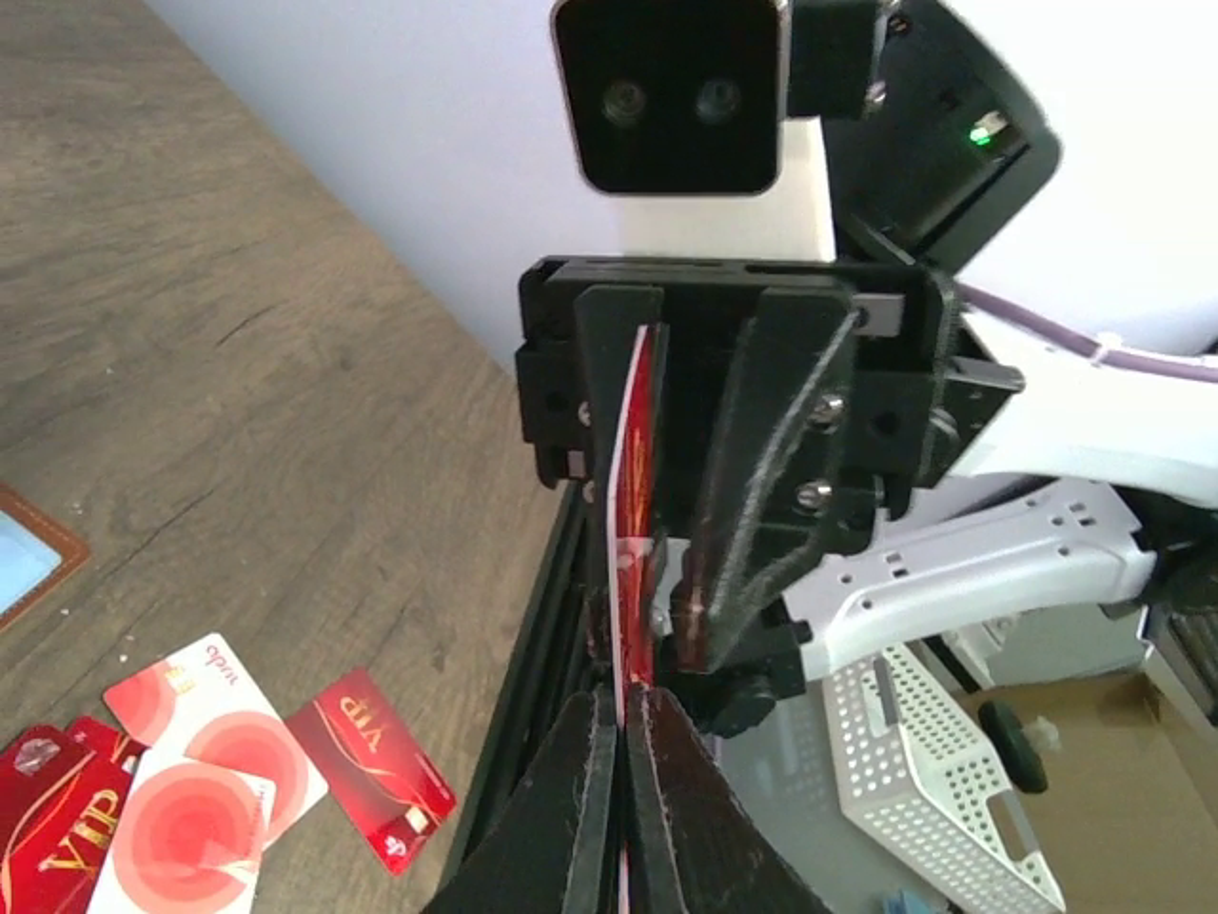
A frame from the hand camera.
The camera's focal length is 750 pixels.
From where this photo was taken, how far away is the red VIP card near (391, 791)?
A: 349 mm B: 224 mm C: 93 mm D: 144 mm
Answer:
A
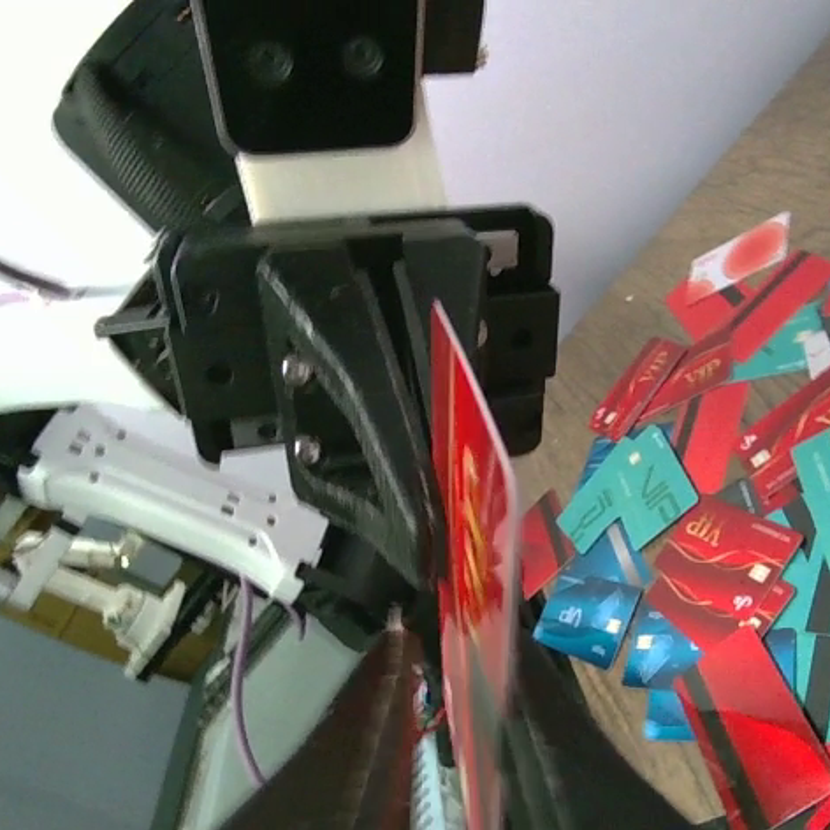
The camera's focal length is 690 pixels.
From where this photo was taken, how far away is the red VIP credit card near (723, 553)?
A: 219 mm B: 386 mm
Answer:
B
